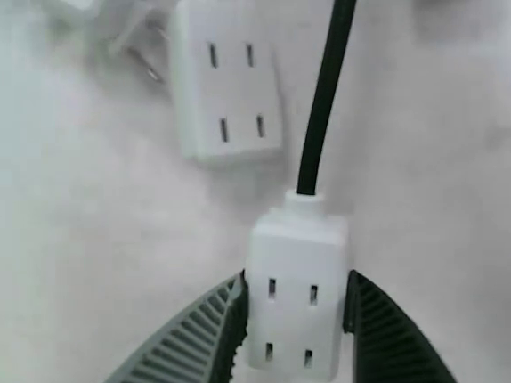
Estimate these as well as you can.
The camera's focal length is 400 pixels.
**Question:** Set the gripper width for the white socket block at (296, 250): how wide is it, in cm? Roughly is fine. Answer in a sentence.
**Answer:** The width of the white socket block at (296, 250) is 3 cm.

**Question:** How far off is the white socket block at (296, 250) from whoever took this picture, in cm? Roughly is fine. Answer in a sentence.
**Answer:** The range from the camera to the white socket block at (296, 250) is 11 cm.

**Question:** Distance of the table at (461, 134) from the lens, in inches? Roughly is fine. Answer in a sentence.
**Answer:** The camera sees the table at (461, 134) at a depth of 5 in.

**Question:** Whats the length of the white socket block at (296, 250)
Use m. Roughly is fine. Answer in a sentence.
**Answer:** The object referred to as the white socket block at (296, 250) is roughly 0.05 m long.

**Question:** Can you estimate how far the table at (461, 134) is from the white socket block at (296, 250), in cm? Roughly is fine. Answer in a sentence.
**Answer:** In the real scene, the white socket block at (296, 250) and the table at (461, 134) are separated by 7 cm, point to point.

